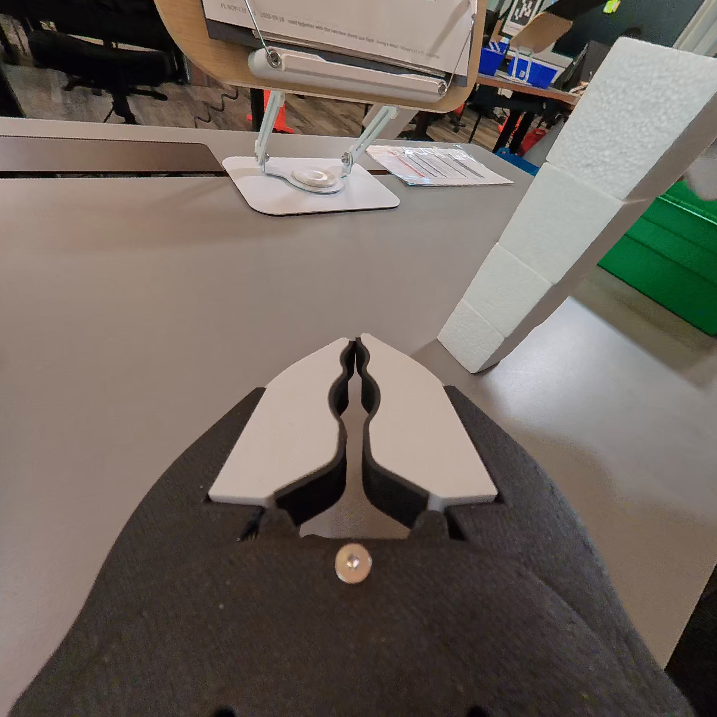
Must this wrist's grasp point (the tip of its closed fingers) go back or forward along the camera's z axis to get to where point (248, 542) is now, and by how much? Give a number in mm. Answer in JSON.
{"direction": "back", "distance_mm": 92}

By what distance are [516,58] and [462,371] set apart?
9.493 ft

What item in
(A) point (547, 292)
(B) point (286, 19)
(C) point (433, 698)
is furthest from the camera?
(B) point (286, 19)

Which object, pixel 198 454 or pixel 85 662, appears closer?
pixel 85 662

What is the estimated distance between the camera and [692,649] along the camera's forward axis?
0.20 meters

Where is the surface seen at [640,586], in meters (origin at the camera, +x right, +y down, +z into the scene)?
(0.166, 0.135, 0.178)

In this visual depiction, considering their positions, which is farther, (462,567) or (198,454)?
(198,454)

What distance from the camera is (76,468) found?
0.16 meters

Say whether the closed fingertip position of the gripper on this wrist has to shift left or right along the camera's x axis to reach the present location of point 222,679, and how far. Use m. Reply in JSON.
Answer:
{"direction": "left", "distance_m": 0.016}

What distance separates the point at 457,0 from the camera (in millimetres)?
313

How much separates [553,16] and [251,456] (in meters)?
2.96

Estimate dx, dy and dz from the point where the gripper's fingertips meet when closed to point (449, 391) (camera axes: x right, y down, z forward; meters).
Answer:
(0.029, 0.020, -0.052)

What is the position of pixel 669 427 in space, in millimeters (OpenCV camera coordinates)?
(275, 61, 266)

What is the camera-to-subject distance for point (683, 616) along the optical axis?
17.2cm

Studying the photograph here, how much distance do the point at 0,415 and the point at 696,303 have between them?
2.217 ft

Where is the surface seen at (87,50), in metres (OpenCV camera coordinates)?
(-1.137, -1.290, 1.261)

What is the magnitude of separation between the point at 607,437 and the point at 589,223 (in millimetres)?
180

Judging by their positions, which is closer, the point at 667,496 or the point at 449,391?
the point at 449,391

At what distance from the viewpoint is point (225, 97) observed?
296.0 centimetres

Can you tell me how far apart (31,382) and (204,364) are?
95 millimetres

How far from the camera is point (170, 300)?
247 millimetres

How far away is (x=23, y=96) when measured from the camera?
204.3 centimetres

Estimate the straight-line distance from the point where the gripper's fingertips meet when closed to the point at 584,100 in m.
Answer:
0.16

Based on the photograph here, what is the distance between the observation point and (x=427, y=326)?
11.41 inches

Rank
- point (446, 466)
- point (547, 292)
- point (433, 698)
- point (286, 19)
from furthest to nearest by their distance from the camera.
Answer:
point (286, 19)
point (547, 292)
point (446, 466)
point (433, 698)

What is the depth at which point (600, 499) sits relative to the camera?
0.21 metres

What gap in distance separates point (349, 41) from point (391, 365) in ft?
1.12
